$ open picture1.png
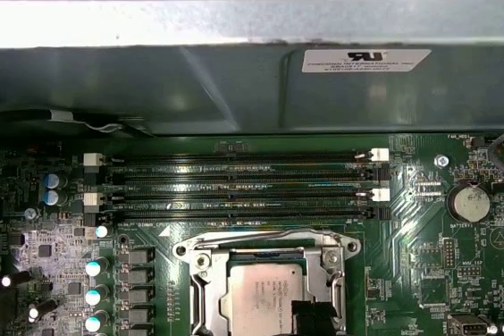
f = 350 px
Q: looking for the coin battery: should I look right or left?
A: right
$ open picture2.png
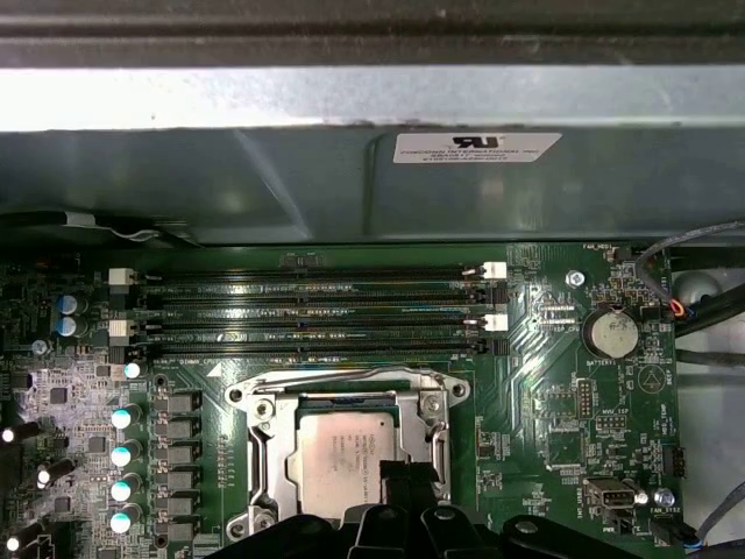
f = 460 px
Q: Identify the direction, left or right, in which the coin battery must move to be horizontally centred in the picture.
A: left
